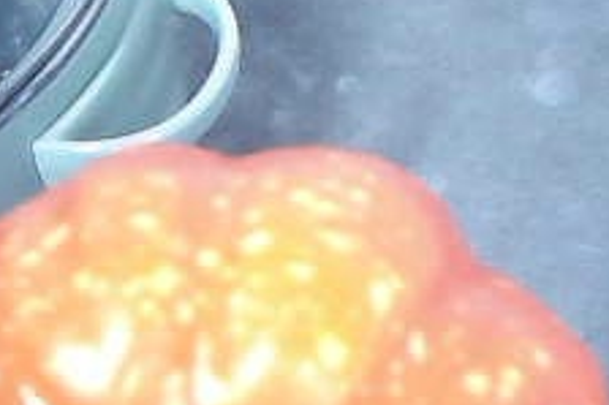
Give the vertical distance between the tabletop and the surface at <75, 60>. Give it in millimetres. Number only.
132
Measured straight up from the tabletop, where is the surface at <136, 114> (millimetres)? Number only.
102
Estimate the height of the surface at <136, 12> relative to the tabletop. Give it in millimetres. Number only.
122
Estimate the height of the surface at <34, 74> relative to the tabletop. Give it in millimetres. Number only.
138
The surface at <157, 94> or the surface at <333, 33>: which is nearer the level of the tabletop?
surface at <333, 33>
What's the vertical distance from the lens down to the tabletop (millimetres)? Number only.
370
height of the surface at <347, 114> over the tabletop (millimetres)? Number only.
0
